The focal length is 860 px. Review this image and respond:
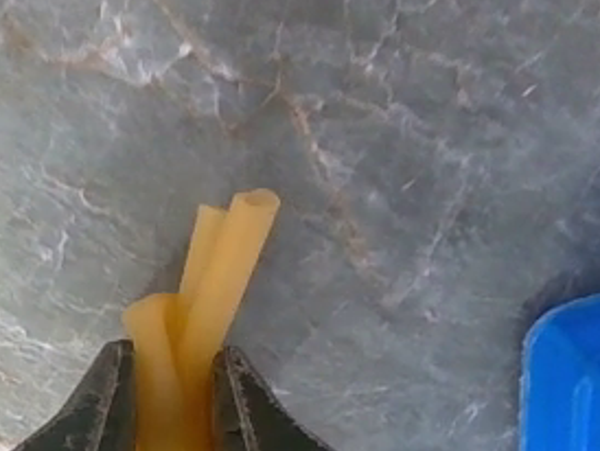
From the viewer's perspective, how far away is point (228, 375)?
0.413 ft

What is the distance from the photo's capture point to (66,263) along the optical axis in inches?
5.87

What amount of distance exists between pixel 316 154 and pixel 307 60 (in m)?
0.017

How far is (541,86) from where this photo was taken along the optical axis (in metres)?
0.157

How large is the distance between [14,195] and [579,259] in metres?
0.109

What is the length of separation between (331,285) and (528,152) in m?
0.043

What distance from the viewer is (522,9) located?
0.489 ft

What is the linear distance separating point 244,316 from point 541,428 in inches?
2.63

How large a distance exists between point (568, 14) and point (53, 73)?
0.086m

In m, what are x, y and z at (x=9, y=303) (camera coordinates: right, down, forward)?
(-0.053, 0.014, 0.150)

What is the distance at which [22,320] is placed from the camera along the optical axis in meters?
0.152

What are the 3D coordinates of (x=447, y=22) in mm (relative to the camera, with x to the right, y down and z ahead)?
(24, -33, 147)

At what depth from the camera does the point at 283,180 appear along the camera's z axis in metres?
0.152

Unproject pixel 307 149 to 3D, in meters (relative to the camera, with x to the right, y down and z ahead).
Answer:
(0.001, -0.013, 0.151)

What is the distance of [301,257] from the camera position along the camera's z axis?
0.526 feet

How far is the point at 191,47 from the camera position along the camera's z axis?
0.452 ft

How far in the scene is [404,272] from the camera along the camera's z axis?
16.8 centimetres

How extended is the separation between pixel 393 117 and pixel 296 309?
1.60 inches
